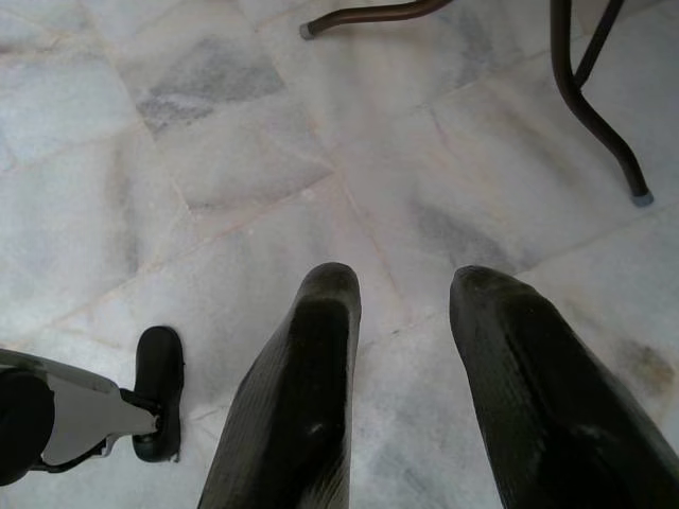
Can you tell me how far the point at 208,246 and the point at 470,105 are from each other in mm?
507

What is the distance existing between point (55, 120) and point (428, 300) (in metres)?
0.729

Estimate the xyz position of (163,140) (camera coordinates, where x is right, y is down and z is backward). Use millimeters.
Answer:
(-306, -191, -750)

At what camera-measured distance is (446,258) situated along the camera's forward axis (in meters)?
0.690

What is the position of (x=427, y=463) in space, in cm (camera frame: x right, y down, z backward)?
(13.1, 31.9, -63.5)

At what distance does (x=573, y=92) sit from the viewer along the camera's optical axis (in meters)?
0.575

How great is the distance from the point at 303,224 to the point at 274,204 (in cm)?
6.1

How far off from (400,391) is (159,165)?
1.799ft

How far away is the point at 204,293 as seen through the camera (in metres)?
0.689

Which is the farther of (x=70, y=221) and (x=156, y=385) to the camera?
(x=70, y=221)

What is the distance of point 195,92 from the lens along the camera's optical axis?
0.766m

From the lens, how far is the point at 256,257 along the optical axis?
2.287 ft

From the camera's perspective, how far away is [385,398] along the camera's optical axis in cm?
65.3

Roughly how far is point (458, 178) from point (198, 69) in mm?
503

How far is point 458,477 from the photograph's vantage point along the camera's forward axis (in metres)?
0.630

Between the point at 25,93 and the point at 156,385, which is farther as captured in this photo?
the point at 25,93

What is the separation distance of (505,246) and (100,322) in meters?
0.665

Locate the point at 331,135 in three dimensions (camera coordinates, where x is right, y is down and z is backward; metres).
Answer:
(-0.012, -0.196, -0.737)

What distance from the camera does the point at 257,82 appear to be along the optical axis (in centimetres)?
76.5

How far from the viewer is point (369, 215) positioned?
0.706 meters

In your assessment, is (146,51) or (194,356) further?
(146,51)
